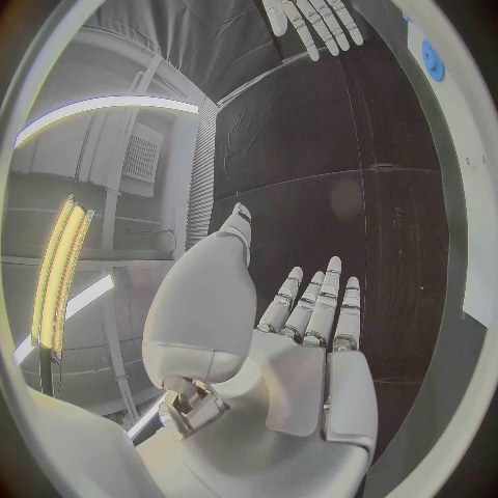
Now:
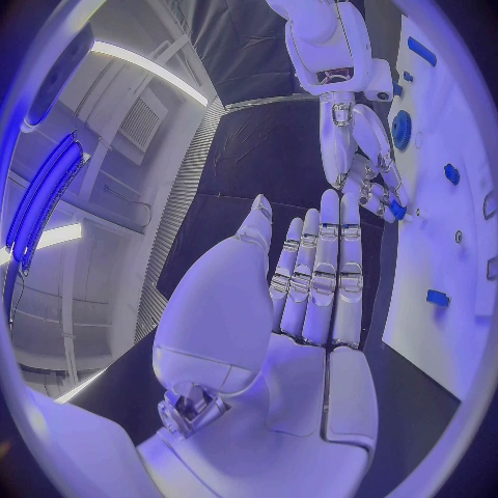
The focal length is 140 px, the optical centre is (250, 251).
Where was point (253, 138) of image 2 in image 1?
[256, 121]
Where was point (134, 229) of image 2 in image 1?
[163, 258]
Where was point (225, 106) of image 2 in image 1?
[217, 103]
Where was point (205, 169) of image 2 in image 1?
[216, 173]
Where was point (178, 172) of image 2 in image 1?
[191, 188]
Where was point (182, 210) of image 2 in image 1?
[204, 222]
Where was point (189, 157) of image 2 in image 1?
[196, 168]
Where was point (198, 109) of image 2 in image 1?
[192, 119]
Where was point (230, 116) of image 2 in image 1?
[226, 110]
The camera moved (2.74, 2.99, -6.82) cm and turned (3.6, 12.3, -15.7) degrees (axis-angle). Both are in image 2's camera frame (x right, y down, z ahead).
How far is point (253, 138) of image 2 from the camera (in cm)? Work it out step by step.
Match in image 1: (256, 121)
Lens distortion: too large to triangulate
Estimated depth ≈ 90.9 cm
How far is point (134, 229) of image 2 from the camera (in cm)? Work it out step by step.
Match in image 1: (163, 258)
Lens distortion: too large to triangulate
Estimated depth ≈ 137.1 cm
